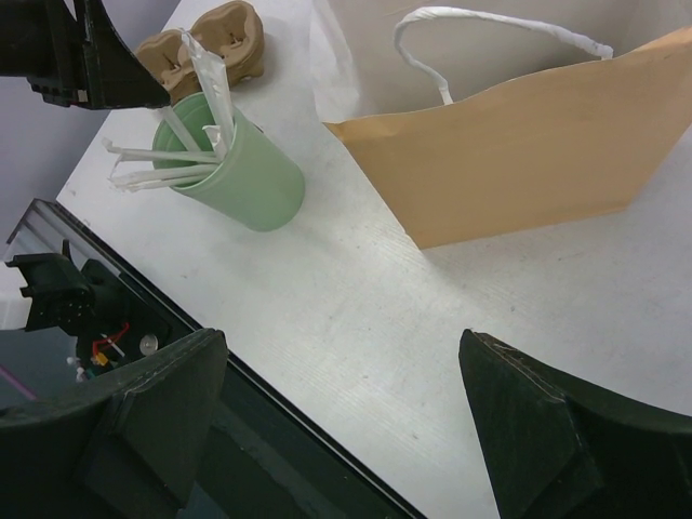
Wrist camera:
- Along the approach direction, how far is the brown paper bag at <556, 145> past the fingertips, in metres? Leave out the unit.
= 0.148
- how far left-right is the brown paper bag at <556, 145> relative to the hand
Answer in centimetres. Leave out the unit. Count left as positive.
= -13.9
